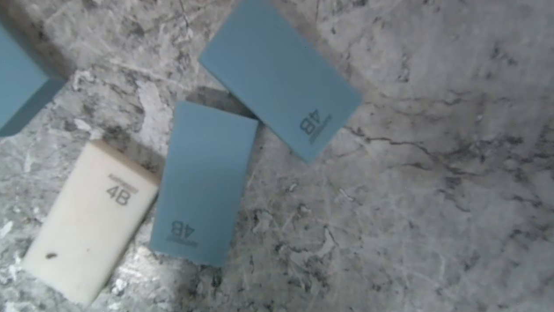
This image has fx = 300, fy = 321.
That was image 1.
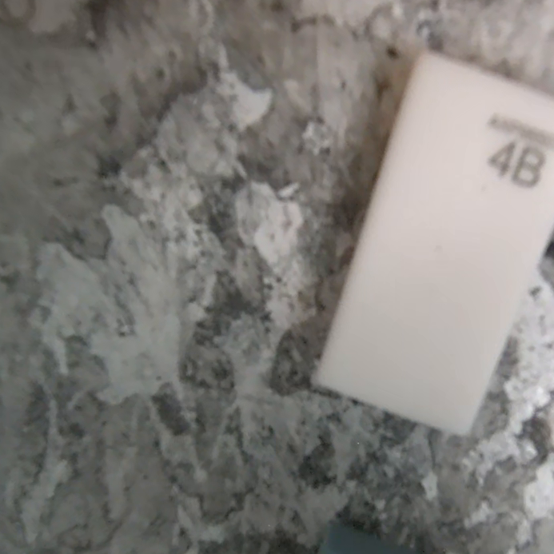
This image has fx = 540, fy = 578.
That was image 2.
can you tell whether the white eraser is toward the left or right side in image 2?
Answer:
Right
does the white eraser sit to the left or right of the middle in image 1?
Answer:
Left
